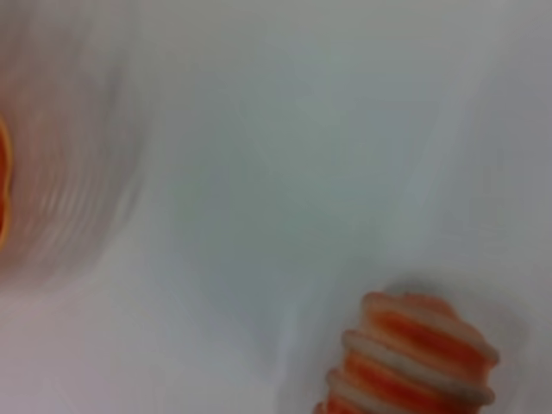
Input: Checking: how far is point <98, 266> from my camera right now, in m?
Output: Roughly 0.241m from the viewpoint.
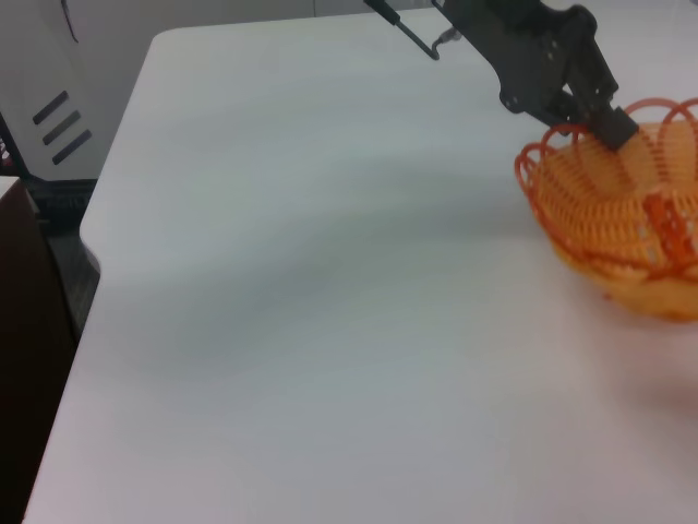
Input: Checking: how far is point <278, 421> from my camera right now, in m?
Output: Roughly 0.300m from the viewpoint.
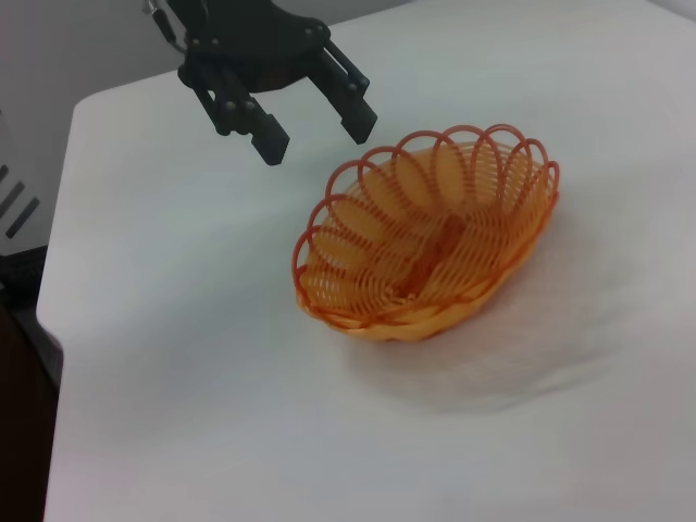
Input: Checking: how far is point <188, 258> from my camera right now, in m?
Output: Roughly 0.469m from the viewpoint.
